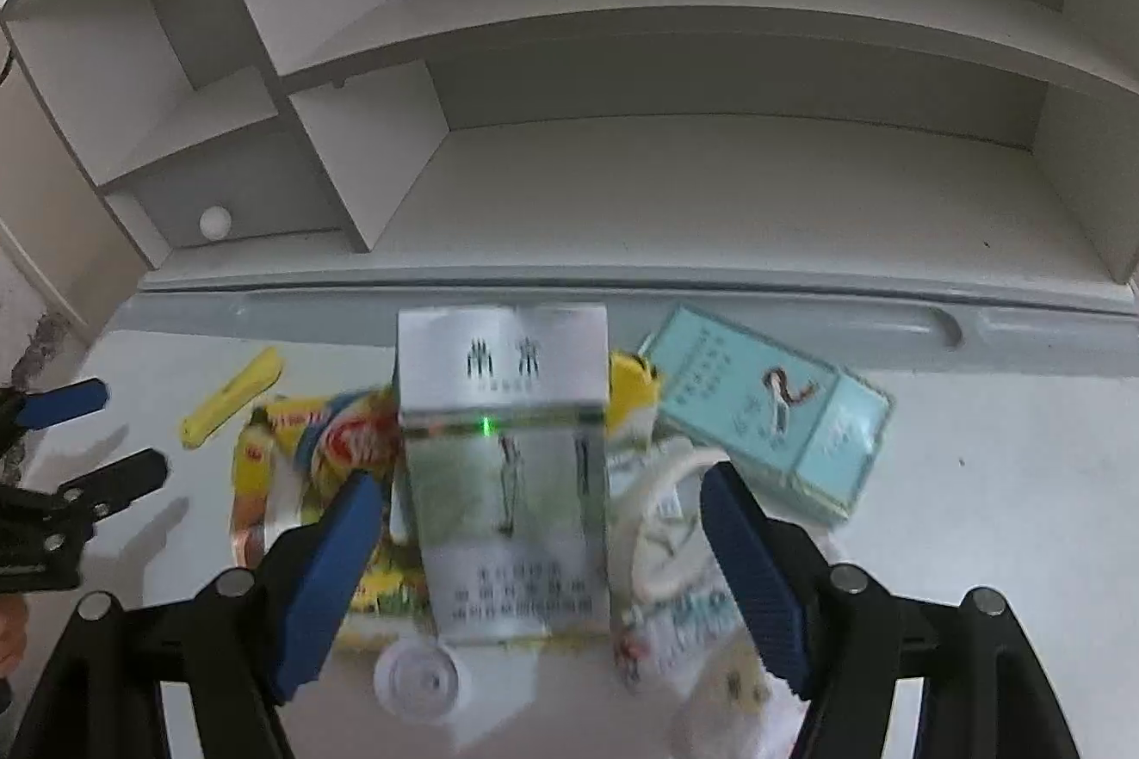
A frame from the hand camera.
Question: Tell me which is smaller in real life, the tall silver-and-green cigarette carton located at (505, 468) or the small white round cap located at (424, 679).
Answer: small white round cap

Question: If the robot picked up the crumpled yellow snack wrapper and carried it over to the small white round cap located at (424, 679), would it move up or down in the image?
Answer: down

Question: In relation to the crumpled yellow snack wrapper, is the pale turquoise cigarette box located at (772, 416) right or left in the image?
Answer: right

Question: Hey, the place where the tall silver-and-green cigarette carton located at (505, 468) is: how would the small white round cap located at (424, 679) have to move to get there, in the camera's left/right, up/down and forward/back? Give it in cm.
Answer: 3.0 right; 7.9 up; 1.1 back

Question: The small white round cap located at (424, 679) is the goal: which vertical direction on screen gets the pale turquoise cigarette box located at (772, 416) there?
Answer: down

